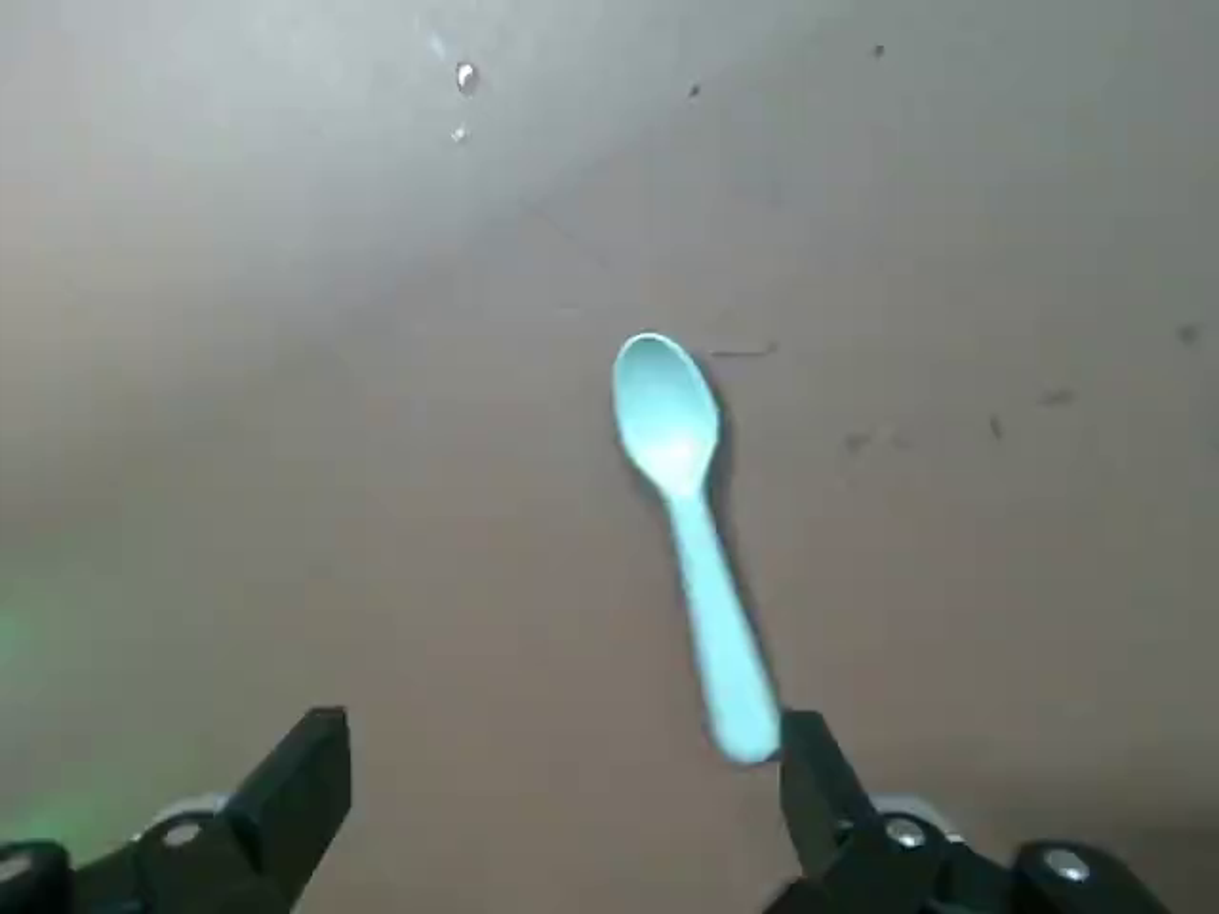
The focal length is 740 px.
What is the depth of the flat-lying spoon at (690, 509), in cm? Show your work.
Actual span ≈ 16.8 cm
Opposite edges: (647, 334), (754, 763)
Apparent span = √((754 - 647)² + (763 - 334)²) = 442 px
Distance from the camera = focal length · actual span / apparent span = 740 · 16.8 / 442 = 28.1 cm
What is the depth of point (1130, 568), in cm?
23.5
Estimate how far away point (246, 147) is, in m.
0.29
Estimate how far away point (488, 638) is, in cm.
30.9
